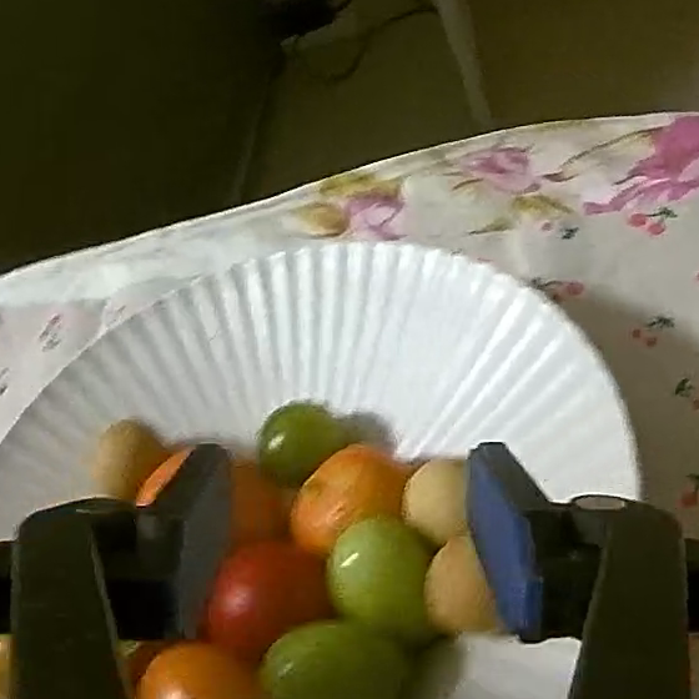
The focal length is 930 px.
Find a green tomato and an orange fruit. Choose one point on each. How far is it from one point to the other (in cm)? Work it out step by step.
Green tomato: at (325, 670), depth ≈ 19.8 cm
Orange fruit: at (358, 479), depth ≈ 24.2 cm
Difference in the image plane ≈ 3.6 cm
Depth difference = 24.2 - 19.8 = 4.4 cm
Straight-line distance = √(difference in the image plane² + depth difference²) = √(3.6² + 4.4²) = 5.7 cm
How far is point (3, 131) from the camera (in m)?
0.542
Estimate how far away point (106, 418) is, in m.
0.301
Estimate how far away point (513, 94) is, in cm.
98.3
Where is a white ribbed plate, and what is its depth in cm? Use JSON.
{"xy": [442, 356], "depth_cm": 27.4}
